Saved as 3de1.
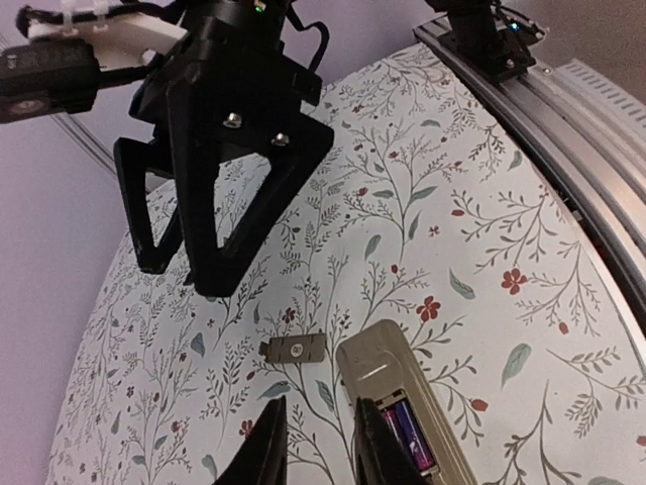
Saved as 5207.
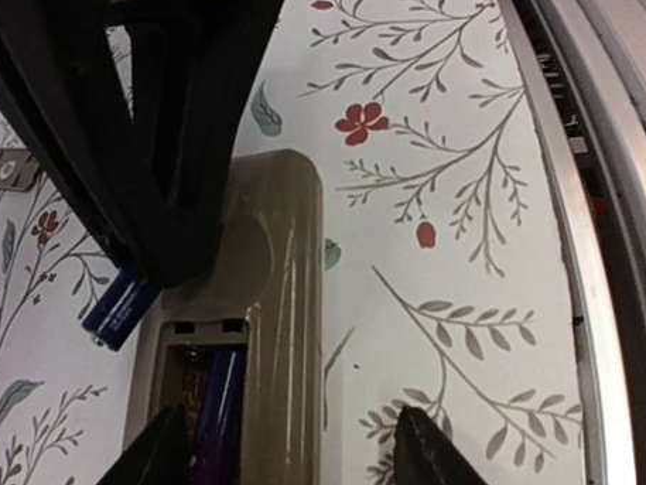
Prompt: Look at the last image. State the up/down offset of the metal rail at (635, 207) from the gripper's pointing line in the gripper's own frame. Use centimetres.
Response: 3.1 centimeters up

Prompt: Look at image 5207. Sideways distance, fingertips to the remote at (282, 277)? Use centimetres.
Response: 0.3 centimeters to the left

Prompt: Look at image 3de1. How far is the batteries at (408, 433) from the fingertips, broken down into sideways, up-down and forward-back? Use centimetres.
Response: 4.9 centimeters to the right, 8.2 centimeters down and 4.2 centimeters forward

